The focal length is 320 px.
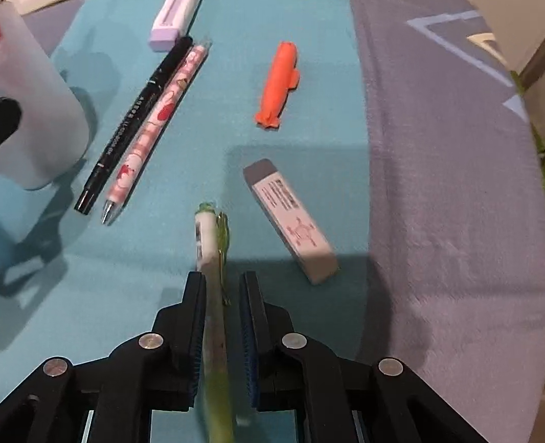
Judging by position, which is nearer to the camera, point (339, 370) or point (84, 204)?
point (339, 370)

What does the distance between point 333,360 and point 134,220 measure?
0.397ft

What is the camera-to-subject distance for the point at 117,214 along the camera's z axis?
153 mm

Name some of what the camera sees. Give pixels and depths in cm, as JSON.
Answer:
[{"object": "pink patterned pen", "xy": [156, 126], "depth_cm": 16.4}, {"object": "green pen", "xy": [214, 284], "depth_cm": 13.7}, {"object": "lilac correction tape", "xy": [176, 16], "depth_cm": 18.4}, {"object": "orange pen", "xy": [277, 85], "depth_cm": 17.0}, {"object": "white eraser", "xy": [291, 220], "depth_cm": 14.5}]

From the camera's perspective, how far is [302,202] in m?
0.159

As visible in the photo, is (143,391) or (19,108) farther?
(19,108)

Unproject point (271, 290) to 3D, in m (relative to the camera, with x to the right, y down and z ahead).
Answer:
(0.000, 0.032, 0.145)

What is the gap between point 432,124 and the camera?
177 millimetres

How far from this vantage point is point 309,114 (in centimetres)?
17.5

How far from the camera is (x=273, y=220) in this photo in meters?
0.151

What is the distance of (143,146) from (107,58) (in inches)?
3.96

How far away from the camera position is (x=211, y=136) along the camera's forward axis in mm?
169

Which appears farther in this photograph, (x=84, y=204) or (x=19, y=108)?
(x=84, y=204)

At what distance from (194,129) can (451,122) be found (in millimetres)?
166

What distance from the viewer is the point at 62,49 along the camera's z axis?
193 millimetres

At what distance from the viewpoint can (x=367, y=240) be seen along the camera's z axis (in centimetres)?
15.4

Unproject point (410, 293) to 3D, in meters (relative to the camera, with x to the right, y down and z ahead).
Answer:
(0.070, 0.037, 0.146)

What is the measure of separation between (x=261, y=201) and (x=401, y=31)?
186mm
